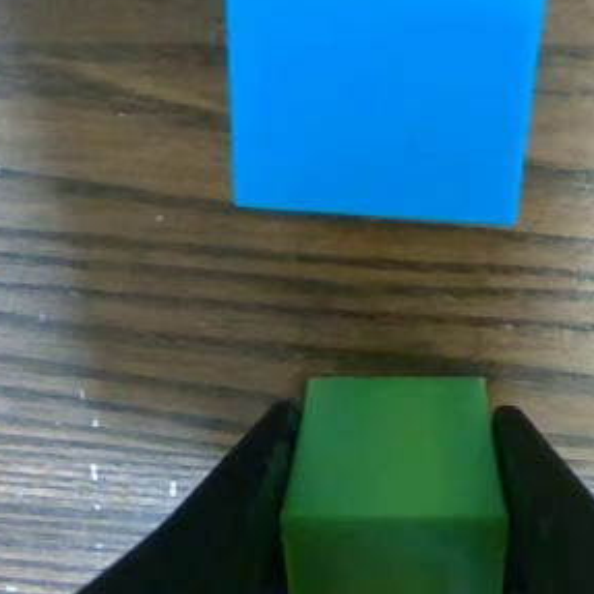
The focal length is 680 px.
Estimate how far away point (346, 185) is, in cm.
6.3
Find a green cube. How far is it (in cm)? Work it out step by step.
Position in the image: (388, 454)
Opposite edges: (286, 486), (501, 486)
Apparent span = 501 - 286 = 215 px
Physical span ~ 2.5 cm
Depth = focal length * physical span / apparent span = 680 * 2.5 / 215 = 7.9 cm
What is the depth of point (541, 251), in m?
0.092
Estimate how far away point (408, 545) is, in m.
0.075
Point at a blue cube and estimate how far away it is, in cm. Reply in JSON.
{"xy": [385, 58], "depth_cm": 5.8}
